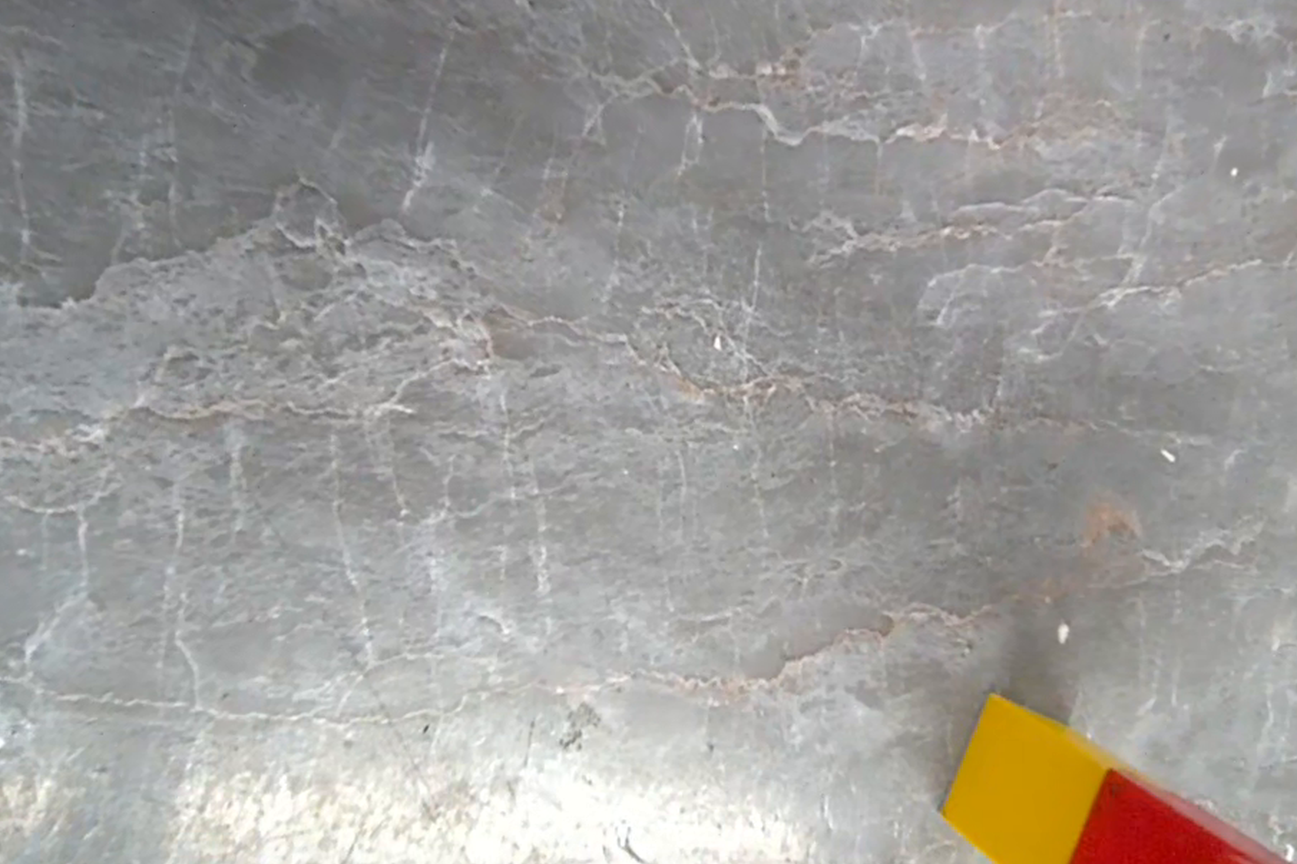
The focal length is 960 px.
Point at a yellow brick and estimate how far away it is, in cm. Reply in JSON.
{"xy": [1031, 771], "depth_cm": 22.3}
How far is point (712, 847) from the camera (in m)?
0.22
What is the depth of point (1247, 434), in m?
0.27
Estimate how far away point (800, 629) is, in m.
0.22
